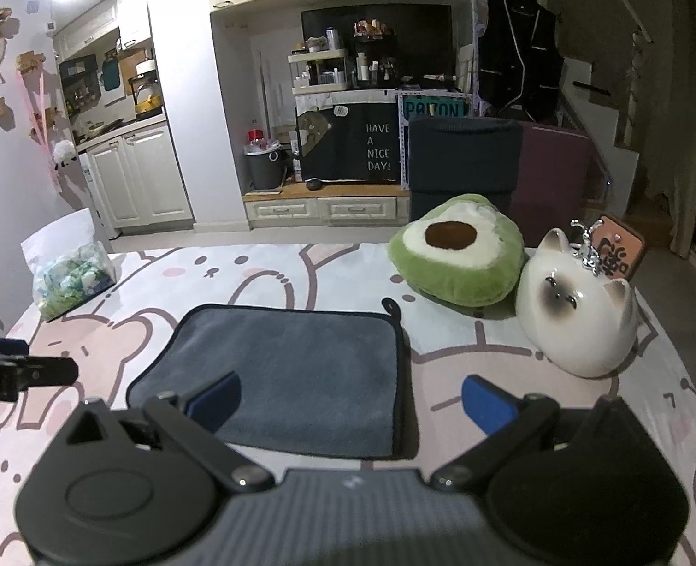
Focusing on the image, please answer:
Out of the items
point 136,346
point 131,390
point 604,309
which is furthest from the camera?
point 136,346

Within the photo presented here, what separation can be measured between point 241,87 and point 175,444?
7.763ft

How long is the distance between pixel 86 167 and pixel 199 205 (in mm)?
1178

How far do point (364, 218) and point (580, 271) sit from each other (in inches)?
73.16

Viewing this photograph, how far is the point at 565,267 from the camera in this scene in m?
0.320

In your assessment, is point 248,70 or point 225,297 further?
point 248,70

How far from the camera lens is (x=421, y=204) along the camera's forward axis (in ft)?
3.716

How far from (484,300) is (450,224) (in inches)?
4.30

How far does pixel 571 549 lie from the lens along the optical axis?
30 millimetres

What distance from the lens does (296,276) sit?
0.509 metres

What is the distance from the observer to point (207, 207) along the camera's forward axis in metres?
2.212

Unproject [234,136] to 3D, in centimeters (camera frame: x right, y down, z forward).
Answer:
(-71.4, -92.4, 194.0)

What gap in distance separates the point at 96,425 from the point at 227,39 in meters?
2.301

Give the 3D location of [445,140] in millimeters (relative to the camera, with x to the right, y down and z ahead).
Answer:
(303, -446, 974)

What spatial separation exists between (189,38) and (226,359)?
2062mm

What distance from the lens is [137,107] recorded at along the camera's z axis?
1.835m

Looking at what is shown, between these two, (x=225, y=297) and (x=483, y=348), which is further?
(x=225, y=297)

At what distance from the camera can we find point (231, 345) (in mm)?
391

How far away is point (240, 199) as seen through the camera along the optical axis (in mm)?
2139

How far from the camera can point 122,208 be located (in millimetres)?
2321

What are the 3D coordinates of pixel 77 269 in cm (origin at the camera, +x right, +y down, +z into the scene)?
(-50.5, -3.2, 49.4)

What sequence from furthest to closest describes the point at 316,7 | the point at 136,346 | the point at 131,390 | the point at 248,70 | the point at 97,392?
the point at 248,70
the point at 316,7
the point at 136,346
the point at 97,392
the point at 131,390

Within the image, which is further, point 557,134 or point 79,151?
point 79,151
